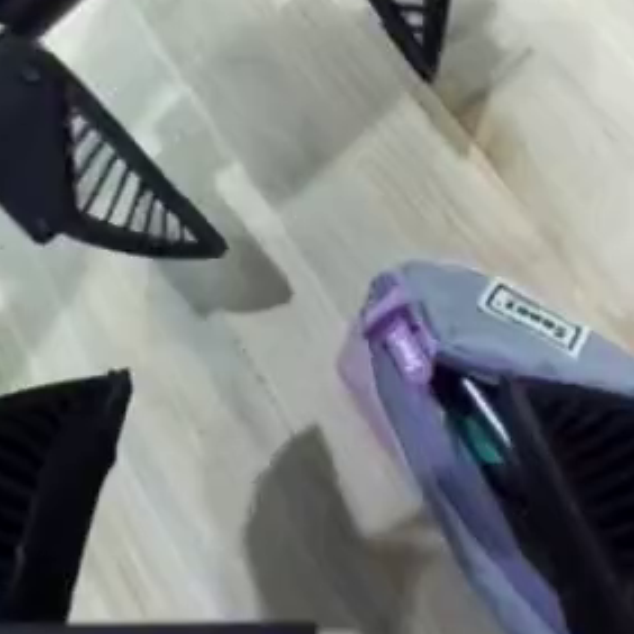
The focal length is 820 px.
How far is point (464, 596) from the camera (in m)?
0.34
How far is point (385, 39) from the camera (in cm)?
38.7
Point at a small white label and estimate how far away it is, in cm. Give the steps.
Position in the image: (509, 304)
Endpoints: (484, 291), (584, 343)
Apparent span = sqrt((584 - 484)^2 + (343 - 291)^2) = 113 px
Real span: about 3.9 cm
Depth = focal length * real span / apparent span = 820 * 3.9 / 113 = 28.3 cm
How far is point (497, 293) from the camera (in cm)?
30.2
